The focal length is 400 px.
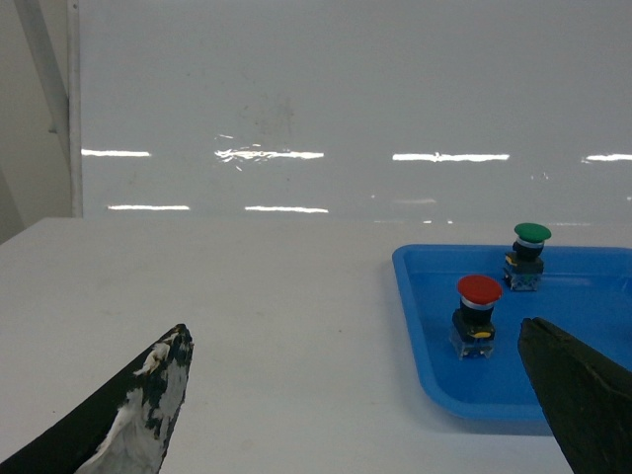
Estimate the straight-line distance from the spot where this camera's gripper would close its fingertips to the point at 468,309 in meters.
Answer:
0.279

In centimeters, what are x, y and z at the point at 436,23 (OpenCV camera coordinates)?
(17.4, -35.0, 60.9)

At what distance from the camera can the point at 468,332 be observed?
35.6cm

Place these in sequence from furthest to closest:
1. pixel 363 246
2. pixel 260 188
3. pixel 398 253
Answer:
pixel 260 188 > pixel 363 246 > pixel 398 253

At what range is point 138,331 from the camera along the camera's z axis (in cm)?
42.6

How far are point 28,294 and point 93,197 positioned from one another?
24.2 cm

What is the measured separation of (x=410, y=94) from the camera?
631 mm

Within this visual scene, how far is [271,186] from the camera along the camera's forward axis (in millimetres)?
666

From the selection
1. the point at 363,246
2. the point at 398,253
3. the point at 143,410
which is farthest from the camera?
the point at 363,246

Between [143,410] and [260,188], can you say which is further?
[260,188]

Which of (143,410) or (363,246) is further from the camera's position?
(363,246)

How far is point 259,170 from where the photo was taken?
663 millimetres

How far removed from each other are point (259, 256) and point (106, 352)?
0.227 meters

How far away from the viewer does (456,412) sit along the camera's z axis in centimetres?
29.2

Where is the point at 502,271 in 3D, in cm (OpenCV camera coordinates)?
(22.6, 2.9, 50.3)

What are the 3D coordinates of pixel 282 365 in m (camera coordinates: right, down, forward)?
(-0.040, 0.114, 0.381)

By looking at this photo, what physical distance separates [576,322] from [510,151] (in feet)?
1.072

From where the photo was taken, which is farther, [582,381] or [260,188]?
[260,188]

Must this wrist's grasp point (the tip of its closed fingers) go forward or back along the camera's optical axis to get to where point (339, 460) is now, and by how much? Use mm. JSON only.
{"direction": "forward", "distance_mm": 199}

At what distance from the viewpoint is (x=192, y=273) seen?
52.5 cm

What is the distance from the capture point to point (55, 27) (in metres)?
0.651

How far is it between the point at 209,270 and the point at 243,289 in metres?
0.070

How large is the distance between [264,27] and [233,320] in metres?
0.467

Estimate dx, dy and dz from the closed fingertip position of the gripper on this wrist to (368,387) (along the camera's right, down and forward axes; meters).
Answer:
(0.031, 0.103, 0.255)

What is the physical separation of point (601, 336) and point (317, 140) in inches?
18.51

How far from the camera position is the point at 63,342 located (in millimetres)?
411

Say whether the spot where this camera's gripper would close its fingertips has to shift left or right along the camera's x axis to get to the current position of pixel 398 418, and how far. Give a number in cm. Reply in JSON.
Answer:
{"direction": "right", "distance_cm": 5.3}
